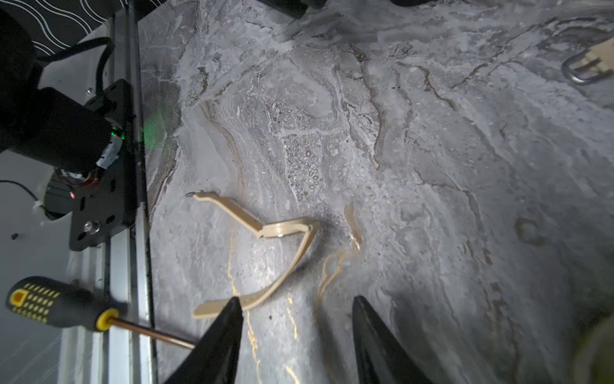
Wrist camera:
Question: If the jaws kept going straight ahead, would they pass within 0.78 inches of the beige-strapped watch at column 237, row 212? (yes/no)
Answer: no

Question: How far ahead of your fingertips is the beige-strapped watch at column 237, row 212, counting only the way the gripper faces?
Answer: ~7.9 centimetres

